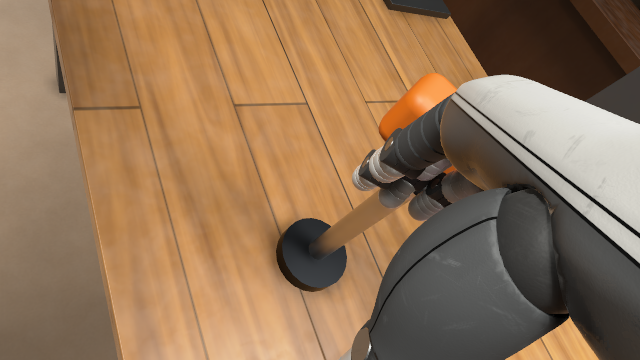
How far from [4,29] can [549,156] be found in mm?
1700

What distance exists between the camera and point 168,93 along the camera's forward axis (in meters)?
0.577

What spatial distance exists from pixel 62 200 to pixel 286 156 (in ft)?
2.842

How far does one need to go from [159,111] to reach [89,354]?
78.5 cm

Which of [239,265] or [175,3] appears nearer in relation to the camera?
[239,265]

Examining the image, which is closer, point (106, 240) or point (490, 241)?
point (490, 241)

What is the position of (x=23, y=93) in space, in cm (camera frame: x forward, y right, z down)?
(122.7, -92.8, -27.1)

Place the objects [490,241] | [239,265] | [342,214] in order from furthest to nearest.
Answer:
1. [342,214]
2. [239,265]
3. [490,241]

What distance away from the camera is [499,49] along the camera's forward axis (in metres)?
1.946

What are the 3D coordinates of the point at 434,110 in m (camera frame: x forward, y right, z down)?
(0.183, 0.053, -0.032)

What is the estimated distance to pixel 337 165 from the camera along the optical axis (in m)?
0.666

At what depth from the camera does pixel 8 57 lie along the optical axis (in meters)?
1.259

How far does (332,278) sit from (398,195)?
0.286m

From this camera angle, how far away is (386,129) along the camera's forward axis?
328 mm

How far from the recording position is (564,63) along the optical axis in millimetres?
1719

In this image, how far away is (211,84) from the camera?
62.2 centimetres

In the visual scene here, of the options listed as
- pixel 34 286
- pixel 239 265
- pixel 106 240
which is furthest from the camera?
pixel 34 286

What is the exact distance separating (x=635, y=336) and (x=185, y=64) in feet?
2.115

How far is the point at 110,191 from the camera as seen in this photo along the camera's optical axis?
47.3 cm

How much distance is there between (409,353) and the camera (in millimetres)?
113

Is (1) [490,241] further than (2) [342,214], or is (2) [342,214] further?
(2) [342,214]

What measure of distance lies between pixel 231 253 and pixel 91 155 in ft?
0.688

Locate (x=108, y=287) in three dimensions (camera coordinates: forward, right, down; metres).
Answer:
(0.425, -0.229, 0.116)
